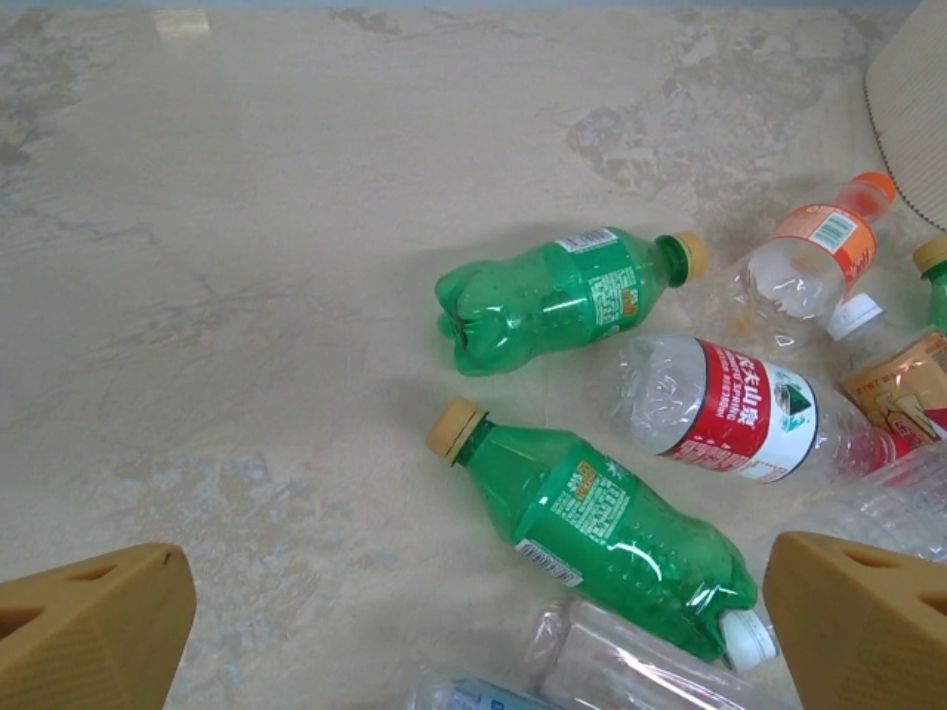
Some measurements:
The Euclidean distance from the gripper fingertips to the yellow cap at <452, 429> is 18.1 cm.
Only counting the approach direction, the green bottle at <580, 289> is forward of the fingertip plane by 21.1 cm.
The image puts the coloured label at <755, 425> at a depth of 27.0 cm.
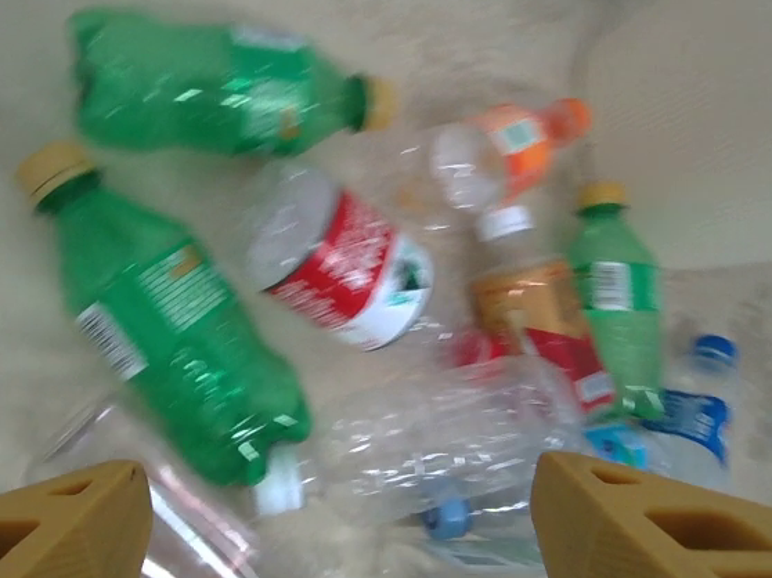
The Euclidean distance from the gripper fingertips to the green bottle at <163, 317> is 13.1 cm.
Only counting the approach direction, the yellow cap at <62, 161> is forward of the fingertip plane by 14.3 cm.
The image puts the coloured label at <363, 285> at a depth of 24.0 cm.
